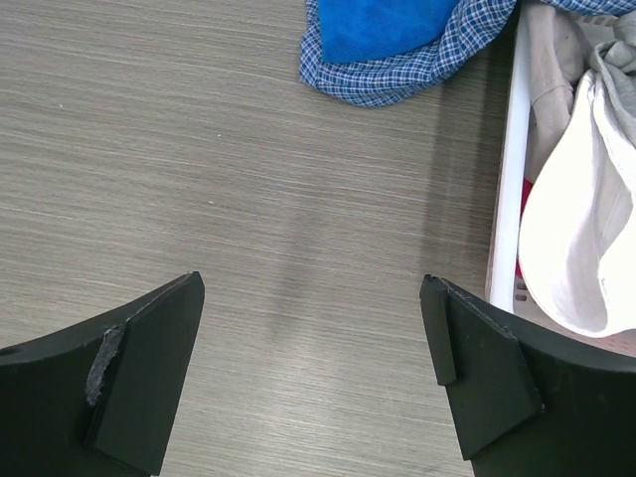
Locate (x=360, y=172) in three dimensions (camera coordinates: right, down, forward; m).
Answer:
(0.037, -0.060, 0.356)

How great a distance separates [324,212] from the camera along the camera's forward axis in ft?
1.147

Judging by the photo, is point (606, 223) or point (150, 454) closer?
point (150, 454)

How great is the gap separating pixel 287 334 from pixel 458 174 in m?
0.211

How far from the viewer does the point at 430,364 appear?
329 millimetres

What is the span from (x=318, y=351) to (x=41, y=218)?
0.275 meters

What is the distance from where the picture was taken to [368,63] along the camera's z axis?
32.4cm

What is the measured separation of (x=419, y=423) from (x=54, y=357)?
12.35 inches

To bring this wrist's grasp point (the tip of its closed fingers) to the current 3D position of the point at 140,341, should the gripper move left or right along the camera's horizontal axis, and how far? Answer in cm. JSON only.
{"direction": "left", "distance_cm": 4.3}

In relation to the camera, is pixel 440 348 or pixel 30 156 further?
pixel 30 156

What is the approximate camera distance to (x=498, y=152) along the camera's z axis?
0.360 meters

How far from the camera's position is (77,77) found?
37.0 centimetres

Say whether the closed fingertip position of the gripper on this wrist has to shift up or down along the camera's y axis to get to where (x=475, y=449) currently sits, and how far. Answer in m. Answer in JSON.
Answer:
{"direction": "down", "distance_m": 0.039}

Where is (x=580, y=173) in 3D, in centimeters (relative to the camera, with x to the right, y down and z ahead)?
(16.5, -4.1, 24.4)

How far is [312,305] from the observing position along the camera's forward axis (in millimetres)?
336

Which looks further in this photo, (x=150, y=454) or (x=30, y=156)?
(x=30, y=156)

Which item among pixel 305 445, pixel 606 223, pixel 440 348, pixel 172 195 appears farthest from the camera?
pixel 172 195

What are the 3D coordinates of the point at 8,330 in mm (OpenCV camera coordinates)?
(-267, 79, 331)

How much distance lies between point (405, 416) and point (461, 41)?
11.58 inches

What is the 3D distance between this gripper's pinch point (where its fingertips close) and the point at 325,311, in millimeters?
192

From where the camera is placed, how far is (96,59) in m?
0.373

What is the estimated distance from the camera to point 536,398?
0.075 m

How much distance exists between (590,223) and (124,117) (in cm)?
39.1

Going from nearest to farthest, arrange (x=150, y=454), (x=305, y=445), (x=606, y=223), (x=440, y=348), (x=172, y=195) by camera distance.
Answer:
(x=150, y=454), (x=440, y=348), (x=606, y=223), (x=305, y=445), (x=172, y=195)

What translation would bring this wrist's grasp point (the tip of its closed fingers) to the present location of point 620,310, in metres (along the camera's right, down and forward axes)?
(0.167, 0.021, 0.060)

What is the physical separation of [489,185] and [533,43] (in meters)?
0.134

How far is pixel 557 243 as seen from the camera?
9.98 inches
